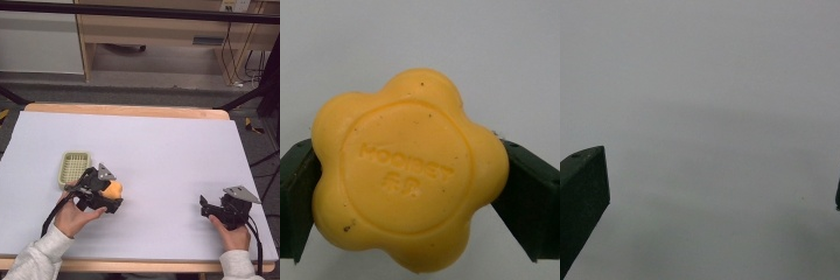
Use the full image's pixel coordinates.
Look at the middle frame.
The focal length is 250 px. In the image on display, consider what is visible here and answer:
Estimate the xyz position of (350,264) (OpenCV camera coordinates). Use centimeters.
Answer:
(-3.8, 6.9, 13.6)

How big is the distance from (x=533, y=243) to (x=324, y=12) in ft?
0.67

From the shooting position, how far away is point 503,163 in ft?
0.26

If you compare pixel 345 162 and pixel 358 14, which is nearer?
pixel 345 162

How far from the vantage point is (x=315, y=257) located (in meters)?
0.13

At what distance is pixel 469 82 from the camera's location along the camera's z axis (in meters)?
0.18

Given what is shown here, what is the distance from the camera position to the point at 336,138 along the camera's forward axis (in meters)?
0.07

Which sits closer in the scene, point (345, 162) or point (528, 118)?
point (345, 162)

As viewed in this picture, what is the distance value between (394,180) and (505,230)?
10.9 cm

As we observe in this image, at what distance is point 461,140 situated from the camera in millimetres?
71

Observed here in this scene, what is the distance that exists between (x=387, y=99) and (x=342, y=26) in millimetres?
150

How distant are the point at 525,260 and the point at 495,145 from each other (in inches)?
4.05

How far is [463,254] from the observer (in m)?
0.15

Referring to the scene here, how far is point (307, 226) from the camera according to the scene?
0.240 ft

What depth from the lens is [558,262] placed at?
14.6 centimetres

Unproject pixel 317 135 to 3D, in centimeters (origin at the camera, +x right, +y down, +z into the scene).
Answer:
(-3.0, -0.1, 7.2)

